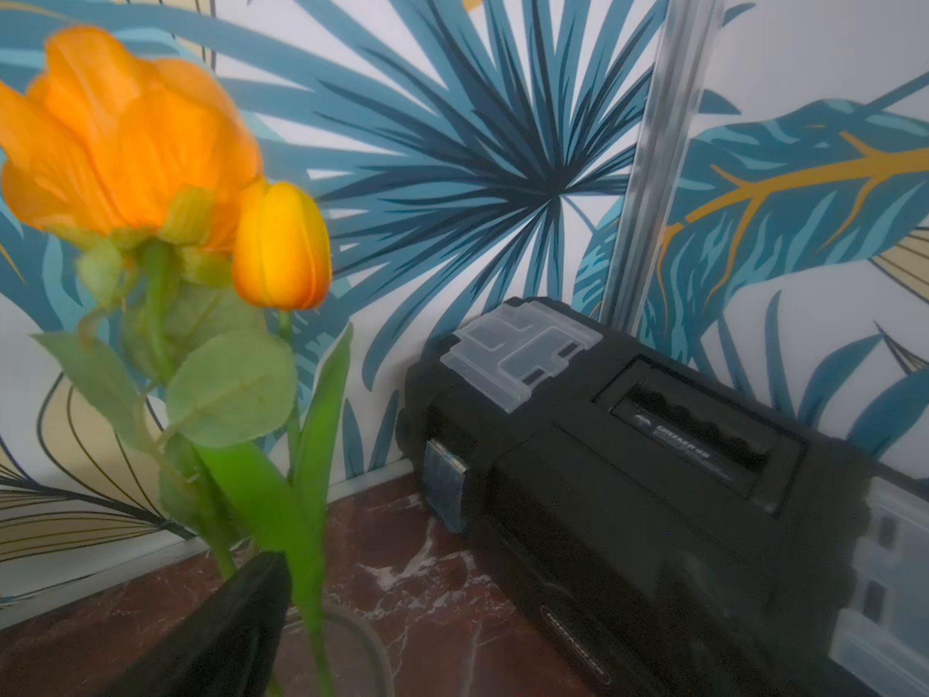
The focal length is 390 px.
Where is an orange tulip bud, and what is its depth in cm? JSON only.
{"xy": [281, 242], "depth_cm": 14.2}
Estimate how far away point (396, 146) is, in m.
0.321
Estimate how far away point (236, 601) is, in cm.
7.7
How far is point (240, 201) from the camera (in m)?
0.141
